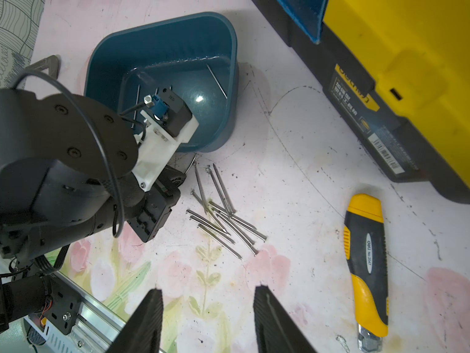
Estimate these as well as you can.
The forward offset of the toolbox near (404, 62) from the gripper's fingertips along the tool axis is six centimetres.
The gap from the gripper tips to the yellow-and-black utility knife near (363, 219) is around twenty-one centimetres.
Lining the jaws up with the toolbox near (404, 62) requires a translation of ten centimetres right and nine centimetres up.
